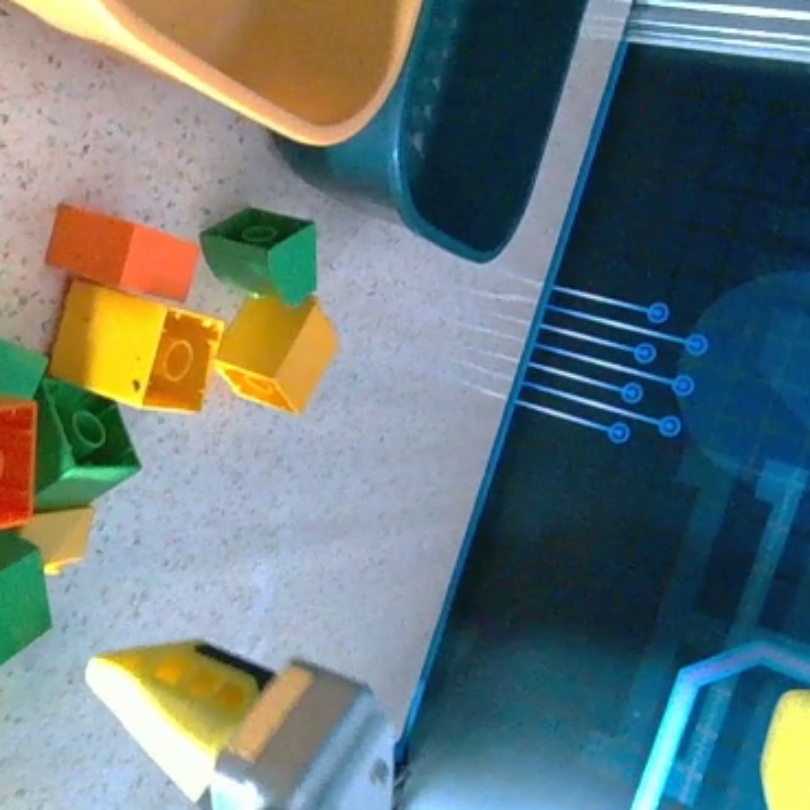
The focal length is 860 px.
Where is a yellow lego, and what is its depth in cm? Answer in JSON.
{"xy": [135, 350], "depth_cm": 25.2}
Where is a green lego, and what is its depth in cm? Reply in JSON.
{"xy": [260, 253], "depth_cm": 30.9}
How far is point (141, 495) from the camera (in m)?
0.336
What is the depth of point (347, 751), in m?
0.200
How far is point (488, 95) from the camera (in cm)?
42.9
